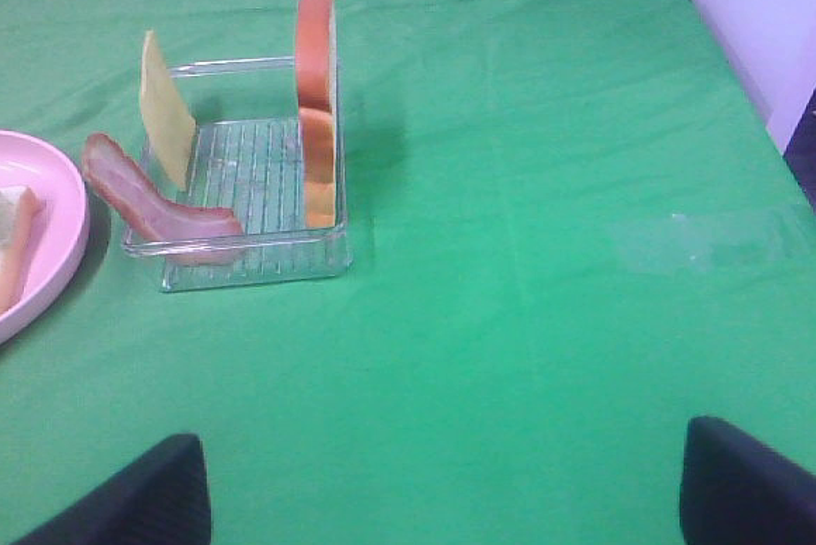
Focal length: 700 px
Is the target, the pink meat strip located at (116, 176), left or right of where the fingers are? Answer in a sentence.
=> To line up with the pink meat strip located at (116, 176), the gripper must shift left.
What distance along the pointing axis separates the jaws from the pink meat strip located at (116, 176)? Answer in a sentence.
=> The approach depth from the fingertips to the pink meat strip located at (116, 176) is about 31.7 centimeters.
